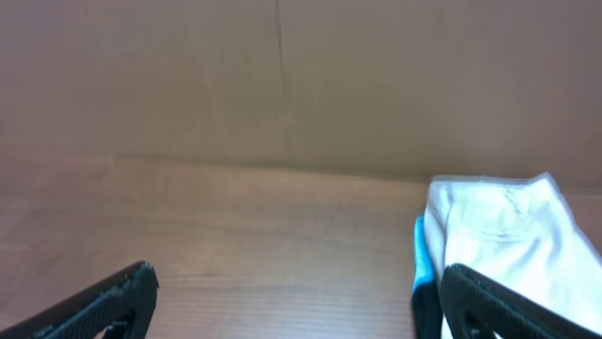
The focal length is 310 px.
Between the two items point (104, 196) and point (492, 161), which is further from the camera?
point (104, 196)

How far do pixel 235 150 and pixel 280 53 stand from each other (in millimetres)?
267

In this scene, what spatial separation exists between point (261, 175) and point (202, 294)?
0.271 meters

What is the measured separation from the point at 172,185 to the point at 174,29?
0.332 m

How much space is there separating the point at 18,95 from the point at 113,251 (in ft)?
1.362

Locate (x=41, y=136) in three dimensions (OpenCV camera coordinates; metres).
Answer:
(-0.643, -0.080, 0.757)

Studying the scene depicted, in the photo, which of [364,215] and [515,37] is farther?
[364,215]

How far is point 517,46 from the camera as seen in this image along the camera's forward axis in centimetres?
43.6

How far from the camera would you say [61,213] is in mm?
644

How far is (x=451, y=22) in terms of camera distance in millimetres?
423

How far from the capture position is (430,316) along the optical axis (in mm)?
440

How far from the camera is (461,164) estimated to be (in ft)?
2.049

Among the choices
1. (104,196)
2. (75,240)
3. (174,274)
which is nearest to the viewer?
(174,274)

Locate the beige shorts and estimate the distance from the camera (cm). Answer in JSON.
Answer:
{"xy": [513, 234], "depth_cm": 47.5}

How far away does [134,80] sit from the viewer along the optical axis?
0.579 m

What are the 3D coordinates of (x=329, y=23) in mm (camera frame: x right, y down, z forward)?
(46, -213, 447)

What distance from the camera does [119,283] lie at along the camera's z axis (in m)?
0.077

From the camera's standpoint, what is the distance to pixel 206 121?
63.2cm
